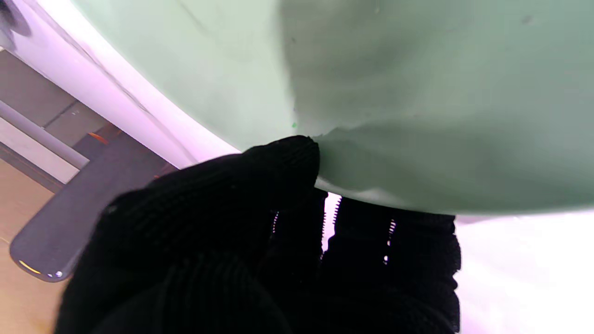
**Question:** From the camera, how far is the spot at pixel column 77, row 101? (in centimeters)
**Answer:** It's about 39 cm away.

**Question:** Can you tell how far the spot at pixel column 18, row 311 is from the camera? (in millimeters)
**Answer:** Its depth is about 304 mm.

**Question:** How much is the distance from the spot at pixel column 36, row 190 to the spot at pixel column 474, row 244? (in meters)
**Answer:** 0.49 m

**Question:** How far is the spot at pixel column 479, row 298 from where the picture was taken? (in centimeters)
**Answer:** It's roughly 17 cm from the lens.

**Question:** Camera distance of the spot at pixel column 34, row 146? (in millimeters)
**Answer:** I'd say 357 mm.

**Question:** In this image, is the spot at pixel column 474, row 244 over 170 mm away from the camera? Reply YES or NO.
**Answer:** NO

